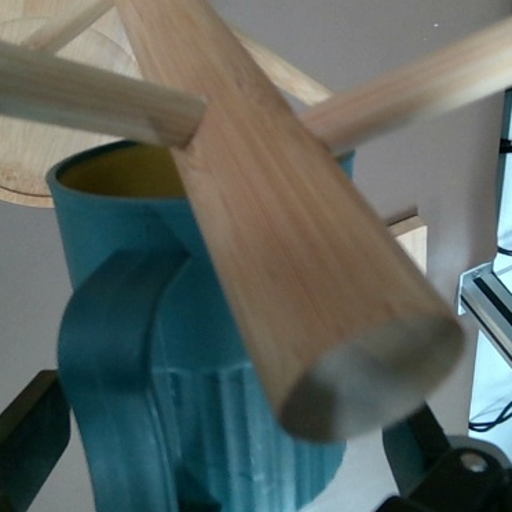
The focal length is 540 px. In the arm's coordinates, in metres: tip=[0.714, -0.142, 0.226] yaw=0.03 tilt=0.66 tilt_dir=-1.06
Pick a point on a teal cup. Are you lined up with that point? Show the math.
Teal cup: pixel (186, 442)
Where the gripper would land, going straight down: (117, 91)
Offset right in the picture ≈ -0.016 m (measured parallel to the ground, though from here the point appears right of the landing spot)
Offset up in the picture ≈ 0.033 m (measured parallel to the ground, though from here the point appears below the landing spot)
Picture right, in the arm's axes = (cos(yaw), sin(yaw)) = (cos(0.03), sin(0.03)) = (1.000, 0.030)
Picture up, in the arm's axes = (-sin(yaw), cos(yaw)) = (-0.030, 1.000)
Move = offset right * picture right + offset up * picture up = -0.016 * (1.000, 0.030) + 0.033 * (-0.030, 1.000) = (-0.017, 0.033) m
Goal = tip + move = (0.714, -0.142) + (-0.017, 0.033) = (0.697, -0.109) m
Distance to move = sqrt((-0.017)^2 + 0.033^2) = 0.037 m
Lined up (within 0.02 m)? 0.037 >= 0.02, so no
